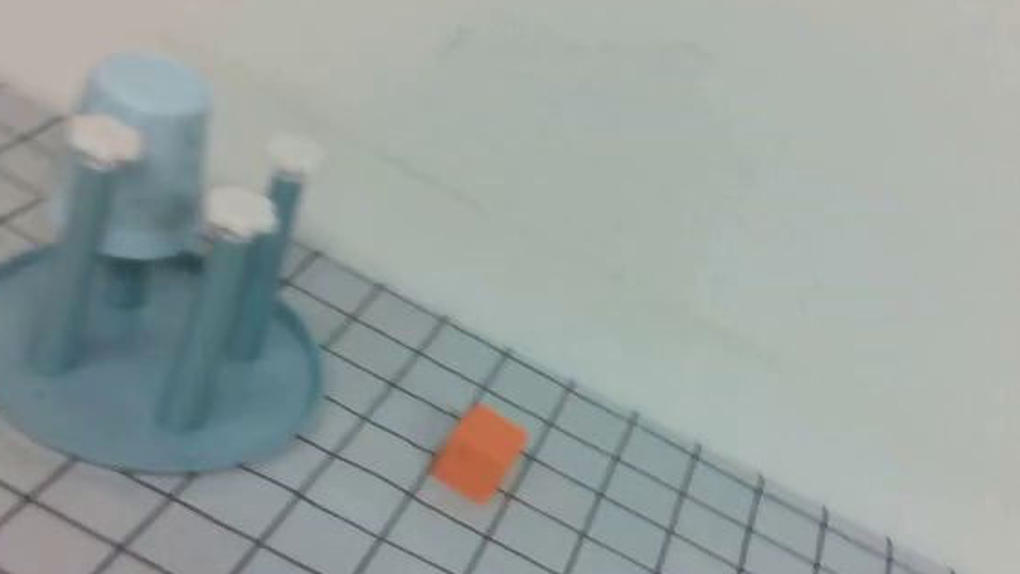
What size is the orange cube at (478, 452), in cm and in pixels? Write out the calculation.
True size ≈ 4.9 cm
Edges: (457, 488), (502, 416)
Apparent size = √((502 − 457)² + (488 − 416)²) = 85 px
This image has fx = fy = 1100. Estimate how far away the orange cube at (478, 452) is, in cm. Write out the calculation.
Distance = focal length × true size / apparent size = 1100 × 4.9 / 85 = 63.4 cm
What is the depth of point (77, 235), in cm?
52.7
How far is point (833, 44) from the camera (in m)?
0.61
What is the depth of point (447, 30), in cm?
66.5
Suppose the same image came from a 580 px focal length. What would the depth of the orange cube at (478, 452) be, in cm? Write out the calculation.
Distance = focal length × true size / apparent size = 580 × 4.9 / 85 = 33.4 cm
